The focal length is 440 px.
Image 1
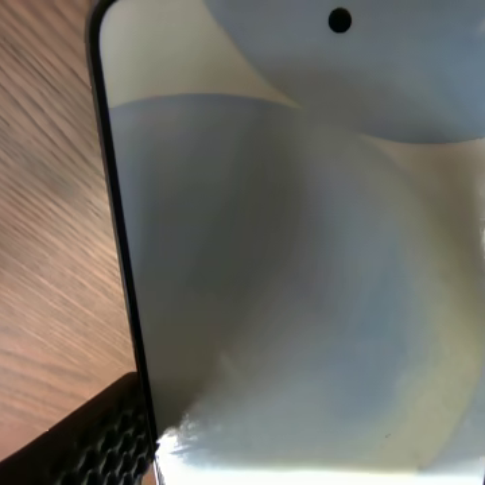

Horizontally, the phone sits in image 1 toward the right.
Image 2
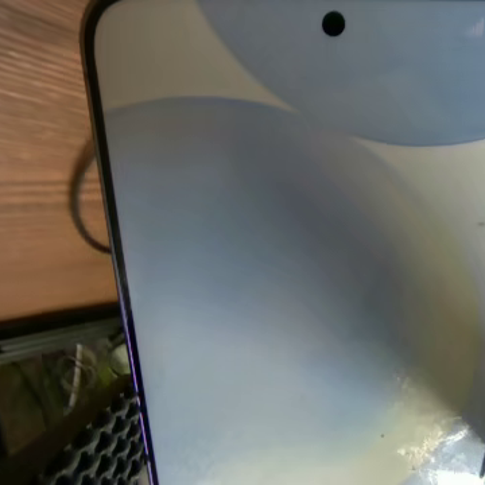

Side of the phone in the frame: right.
